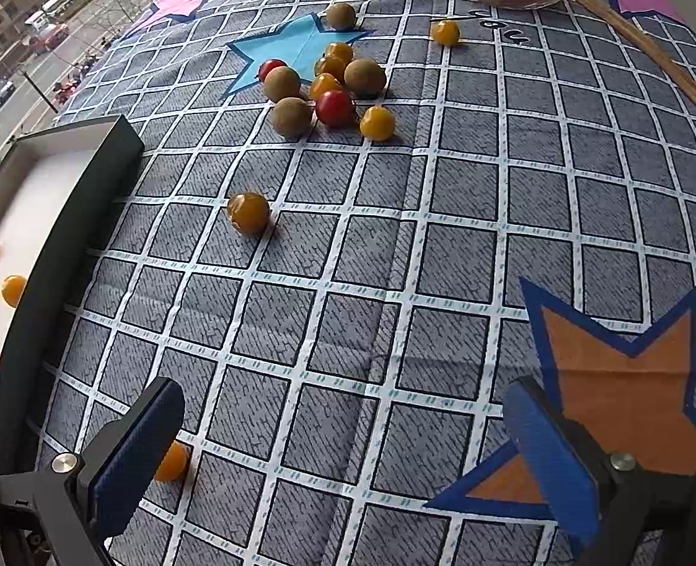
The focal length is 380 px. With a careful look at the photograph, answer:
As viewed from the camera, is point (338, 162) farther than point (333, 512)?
Yes

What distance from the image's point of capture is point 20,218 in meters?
0.259

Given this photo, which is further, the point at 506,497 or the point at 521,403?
the point at 506,497

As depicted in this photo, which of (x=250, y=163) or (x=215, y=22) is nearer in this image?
(x=250, y=163)

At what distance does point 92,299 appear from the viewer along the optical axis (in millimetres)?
202

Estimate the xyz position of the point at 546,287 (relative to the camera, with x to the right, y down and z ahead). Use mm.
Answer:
(90, 3, 155)

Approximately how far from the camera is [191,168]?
23.0 cm

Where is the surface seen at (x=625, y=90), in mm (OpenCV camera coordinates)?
(202, -137, 195)

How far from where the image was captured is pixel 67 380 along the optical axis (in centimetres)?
18.1

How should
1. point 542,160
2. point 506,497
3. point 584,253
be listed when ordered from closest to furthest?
point 506,497 → point 584,253 → point 542,160

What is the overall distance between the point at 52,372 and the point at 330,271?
7.56 inches

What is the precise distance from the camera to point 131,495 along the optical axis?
71 mm

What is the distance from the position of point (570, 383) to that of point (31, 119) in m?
3.894

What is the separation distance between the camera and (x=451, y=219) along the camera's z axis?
7.02 inches

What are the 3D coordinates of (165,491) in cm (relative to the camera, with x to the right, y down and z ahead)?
(-8.6, 10.0, 14.7)

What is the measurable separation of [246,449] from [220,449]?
14 mm

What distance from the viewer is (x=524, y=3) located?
0.241m

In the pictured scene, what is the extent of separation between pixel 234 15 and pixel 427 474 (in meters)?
0.433

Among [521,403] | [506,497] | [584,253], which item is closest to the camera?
[521,403]

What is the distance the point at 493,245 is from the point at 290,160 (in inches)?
4.83

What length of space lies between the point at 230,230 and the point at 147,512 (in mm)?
157

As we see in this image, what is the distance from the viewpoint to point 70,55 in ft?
8.273

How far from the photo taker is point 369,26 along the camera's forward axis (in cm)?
26.8
